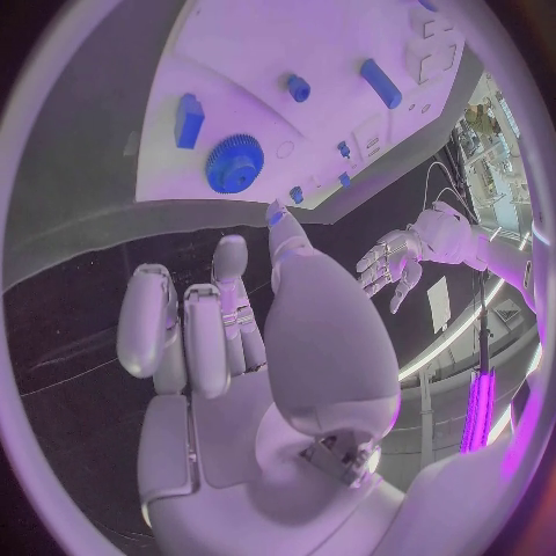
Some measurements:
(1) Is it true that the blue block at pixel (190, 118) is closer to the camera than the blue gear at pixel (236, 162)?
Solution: Yes
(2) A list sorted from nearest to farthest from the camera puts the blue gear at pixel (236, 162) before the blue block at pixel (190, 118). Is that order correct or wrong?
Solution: Wrong
